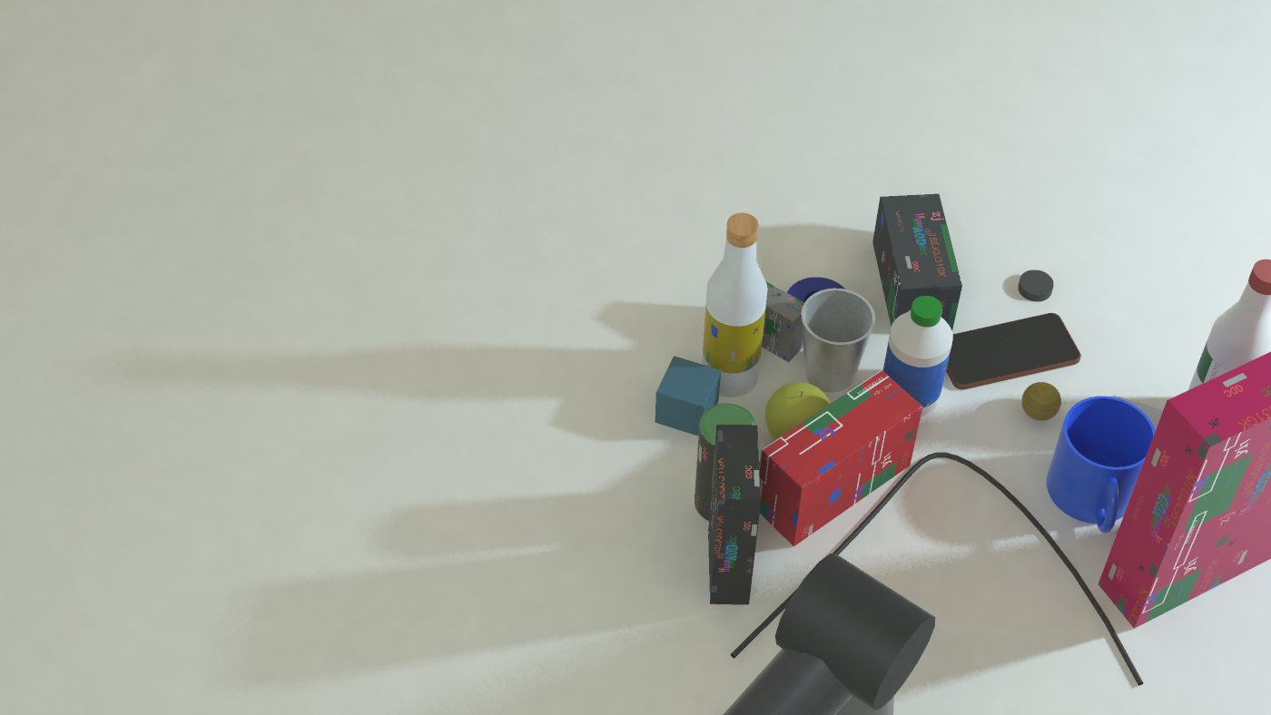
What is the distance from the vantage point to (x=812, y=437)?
6.057 ft

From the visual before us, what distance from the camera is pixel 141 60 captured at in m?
2.31

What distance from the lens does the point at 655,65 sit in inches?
91.19

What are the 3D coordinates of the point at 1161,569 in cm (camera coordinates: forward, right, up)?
(175.6, 47.8, -19.3)

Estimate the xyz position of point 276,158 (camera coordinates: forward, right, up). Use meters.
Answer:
(2.209, -0.411, 0.228)

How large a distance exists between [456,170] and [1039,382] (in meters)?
0.70

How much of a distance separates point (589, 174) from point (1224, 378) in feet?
2.67

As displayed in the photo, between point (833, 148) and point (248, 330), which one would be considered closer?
point (248, 330)

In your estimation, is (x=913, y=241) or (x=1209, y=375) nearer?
(x=1209, y=375)

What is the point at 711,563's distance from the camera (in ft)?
6.00

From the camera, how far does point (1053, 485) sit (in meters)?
1.91

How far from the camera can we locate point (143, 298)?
207.4cm

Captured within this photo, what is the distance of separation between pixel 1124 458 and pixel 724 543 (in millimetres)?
452

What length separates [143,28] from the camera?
2344 mm

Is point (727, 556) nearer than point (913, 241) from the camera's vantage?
Yes

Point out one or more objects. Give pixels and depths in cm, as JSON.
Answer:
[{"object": "phone", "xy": [1010, 351], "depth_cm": 203.5}, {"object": "cap", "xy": [1035, 285], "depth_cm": 209.0}]

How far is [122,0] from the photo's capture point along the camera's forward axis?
7.795 feet

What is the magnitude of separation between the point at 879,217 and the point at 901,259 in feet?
0.28
